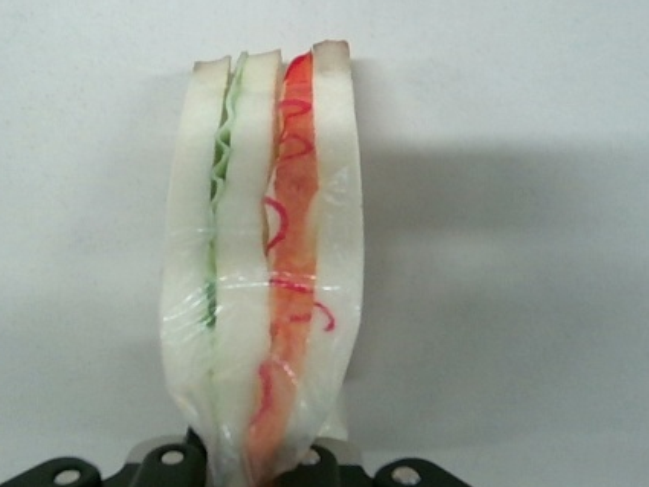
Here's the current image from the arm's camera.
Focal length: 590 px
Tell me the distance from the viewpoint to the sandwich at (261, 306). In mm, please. ~124 mm.
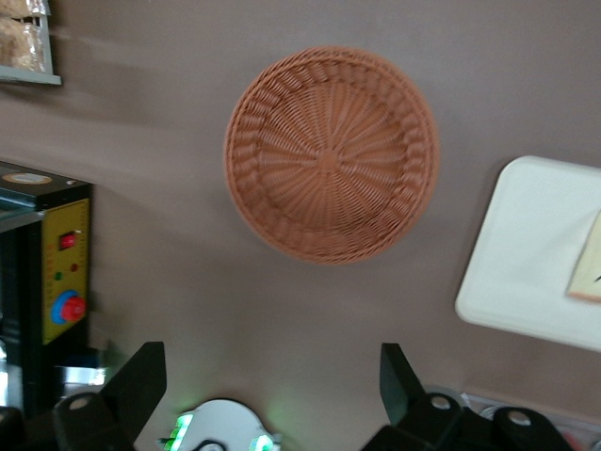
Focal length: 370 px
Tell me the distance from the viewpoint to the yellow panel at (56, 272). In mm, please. ~575 mm.
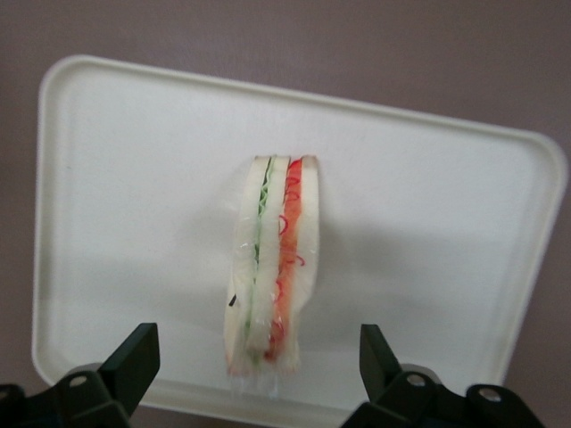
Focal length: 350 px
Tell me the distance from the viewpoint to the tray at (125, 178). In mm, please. ~267 mm.
